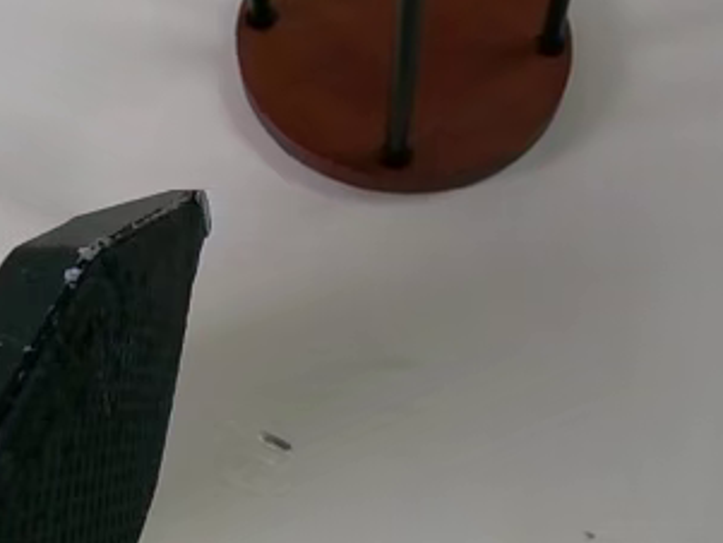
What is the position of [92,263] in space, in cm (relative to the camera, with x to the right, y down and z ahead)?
(-2.1, -0.1, 7.8)

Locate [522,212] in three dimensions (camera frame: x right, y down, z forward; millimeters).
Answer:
(46, -17, 272)

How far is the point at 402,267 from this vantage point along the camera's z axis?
265 mm

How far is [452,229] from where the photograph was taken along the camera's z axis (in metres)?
0.270

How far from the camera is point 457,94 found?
276 mm

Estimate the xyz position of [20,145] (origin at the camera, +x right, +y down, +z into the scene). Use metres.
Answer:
(-0.098, -0.037, 0.279)

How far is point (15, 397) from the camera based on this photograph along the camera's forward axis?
0.067 m

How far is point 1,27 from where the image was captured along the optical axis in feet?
0.967

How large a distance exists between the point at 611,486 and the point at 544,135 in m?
0.103

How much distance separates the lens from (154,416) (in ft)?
0.298

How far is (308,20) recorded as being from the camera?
0.943 feet

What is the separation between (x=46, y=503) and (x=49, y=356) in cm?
1.0

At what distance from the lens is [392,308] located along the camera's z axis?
0.261m

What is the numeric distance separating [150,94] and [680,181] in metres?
0.160

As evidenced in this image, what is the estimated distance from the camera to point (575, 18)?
0.298 m

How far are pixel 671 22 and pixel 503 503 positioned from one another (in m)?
0.162
